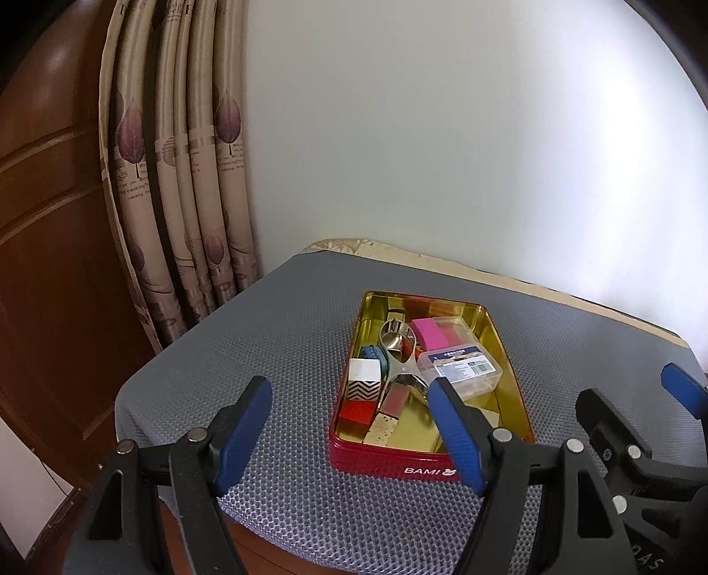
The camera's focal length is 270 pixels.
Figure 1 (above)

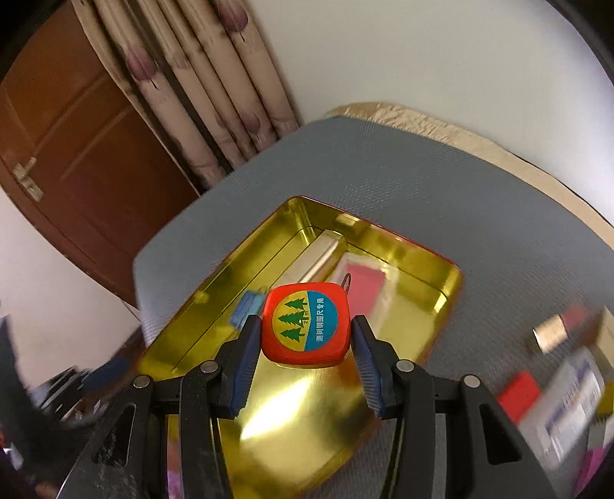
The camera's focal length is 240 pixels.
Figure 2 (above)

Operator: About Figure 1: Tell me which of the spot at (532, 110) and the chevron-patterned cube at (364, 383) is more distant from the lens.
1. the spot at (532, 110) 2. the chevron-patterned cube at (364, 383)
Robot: 1
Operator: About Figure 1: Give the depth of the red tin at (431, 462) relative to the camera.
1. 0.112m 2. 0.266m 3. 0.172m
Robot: 3
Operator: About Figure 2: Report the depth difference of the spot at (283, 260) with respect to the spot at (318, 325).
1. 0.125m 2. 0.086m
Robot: 1
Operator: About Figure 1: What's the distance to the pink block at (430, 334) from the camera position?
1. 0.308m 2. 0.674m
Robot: 1
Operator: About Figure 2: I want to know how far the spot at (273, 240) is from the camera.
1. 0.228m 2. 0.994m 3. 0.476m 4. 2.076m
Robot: 1
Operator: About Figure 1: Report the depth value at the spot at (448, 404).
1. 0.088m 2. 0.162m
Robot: 1
